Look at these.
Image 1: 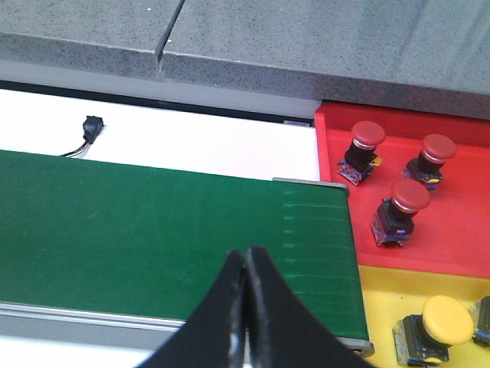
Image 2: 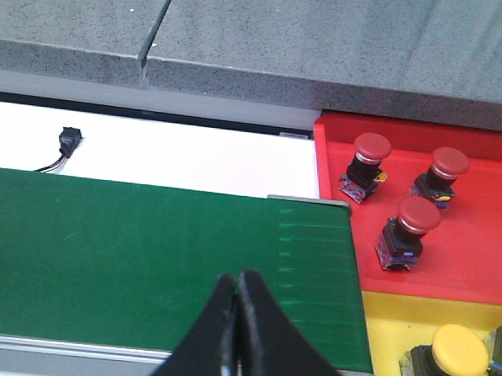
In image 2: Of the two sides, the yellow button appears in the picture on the right.
